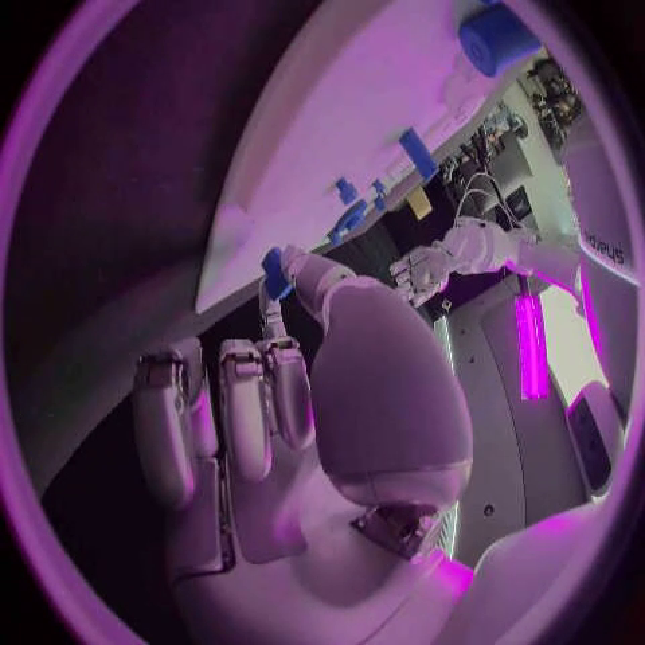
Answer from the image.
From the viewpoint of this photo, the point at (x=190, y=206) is 6.9 centimetres away.
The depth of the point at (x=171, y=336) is 15.8 centimetres.
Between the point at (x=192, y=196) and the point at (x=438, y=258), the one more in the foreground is the point at (x=192, y=196).
